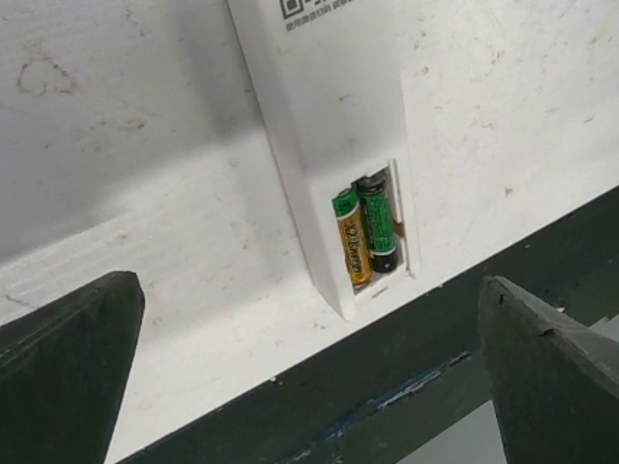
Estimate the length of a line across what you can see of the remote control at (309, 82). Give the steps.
Physical size: about 3.9 cm
Edge pixels: (255, 92), (400, 68)
Size in pixels = sqrt((400 - 255)^2 + (92 - 68)^2) = 147 px
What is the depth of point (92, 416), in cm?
12.1
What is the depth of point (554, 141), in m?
0.272
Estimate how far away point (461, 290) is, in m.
0.297
